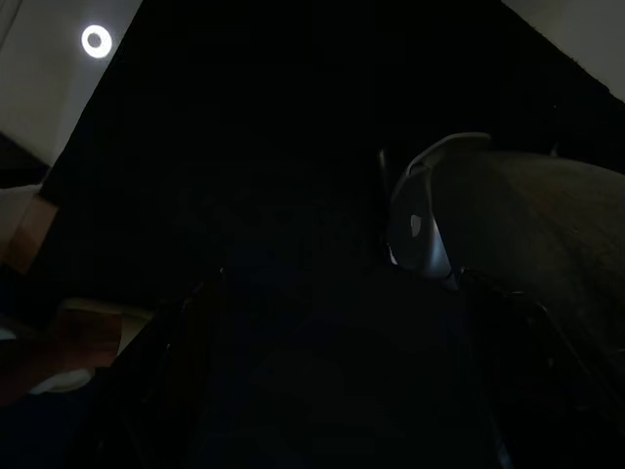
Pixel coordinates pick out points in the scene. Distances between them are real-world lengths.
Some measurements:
need distance the point at [122, 321] to the point at [100, 186]
Answer in a sentence. Answer: A string stretched from the point at [122, 321] to the point at [100, 186] would measure 20.6cm.
How far do you reckon the point at [140, 99] is from the point at [82, 315]? Answer in a sentence. Answer: The estimated distance from the point at [82, 315] to the point at [140, 99] is 32.6cm.
The point at [180, 120] is how far from the point at [270, 235]? Answer in a sentence. Answer: The real-world distance between the point at [270, 235] and the point at [180, 120] is approximately 21.2cm.
